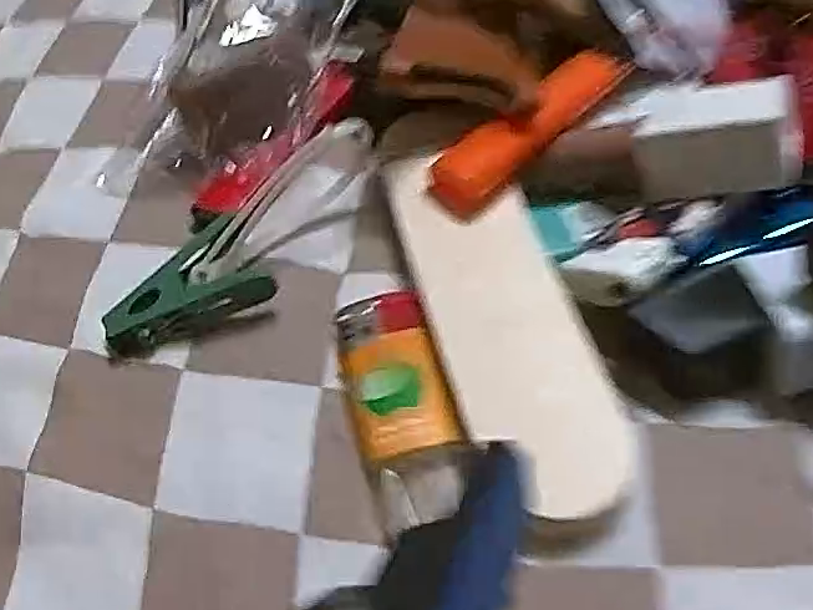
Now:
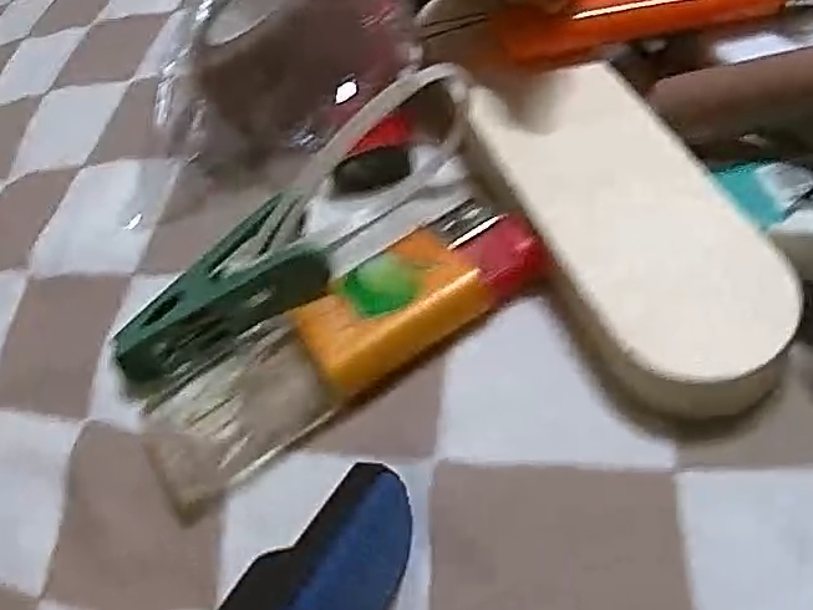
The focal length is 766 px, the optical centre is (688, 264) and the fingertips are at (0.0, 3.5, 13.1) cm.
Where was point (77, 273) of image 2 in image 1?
[62, 236]
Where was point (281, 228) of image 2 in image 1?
[234, 239]
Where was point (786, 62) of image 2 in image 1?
[595, 132]
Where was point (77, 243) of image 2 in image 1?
[61, 211]
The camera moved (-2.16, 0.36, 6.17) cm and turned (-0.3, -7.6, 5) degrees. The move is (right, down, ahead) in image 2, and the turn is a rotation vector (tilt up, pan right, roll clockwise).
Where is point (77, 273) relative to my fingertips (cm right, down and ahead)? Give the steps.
In image 1: (62, 236)
Lens distortion: too large to triangulate
Depth ≈ 14.0 cm
Right of the camera ≈ -14.6 cm
Down from the camera ≈ 0.2 cm
Offset = (right, down, depth) − fingertips = (-14.6, 0.2, 14.0) − (0.0, 3.5, 13.1) = (-14.6, -3.3, 0.9) cm
Would closing now pinch that exact spot? no
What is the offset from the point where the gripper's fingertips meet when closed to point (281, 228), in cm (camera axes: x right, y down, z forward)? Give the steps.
In image 1: (234, 239)
Lens distortion: too large to triangulate
Depth ≈ 14.0 cm
Right of the camera ≈ -8.3 cm
Down from the camera ≈ -0.7 cm
Offset = (right, down, depth) − fingertips = (-8.3, -0.7, 14.0) − (0.0, 3.5, 13.1) = (-8.3, -4.2, 0.9) cm
Would closing now pinch that exact spot? no
